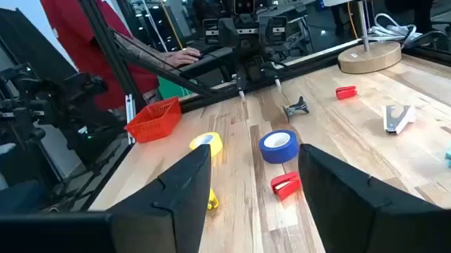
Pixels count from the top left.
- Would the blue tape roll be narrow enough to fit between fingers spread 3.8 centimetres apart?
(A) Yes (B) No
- (B) No
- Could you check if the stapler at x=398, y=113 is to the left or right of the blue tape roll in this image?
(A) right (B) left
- (A) right
